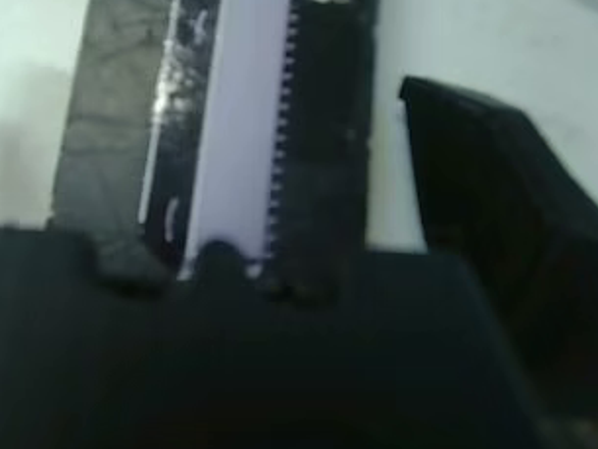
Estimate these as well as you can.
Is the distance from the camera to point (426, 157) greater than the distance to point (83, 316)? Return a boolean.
true
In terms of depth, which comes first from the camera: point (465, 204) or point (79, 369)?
point (79, 369)
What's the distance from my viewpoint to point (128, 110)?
approx. 4.0 inches
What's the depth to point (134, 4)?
approx. 4.1 inches
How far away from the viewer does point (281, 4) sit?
approx. 4.1 inches
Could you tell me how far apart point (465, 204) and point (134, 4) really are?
approx. 2.7 inches
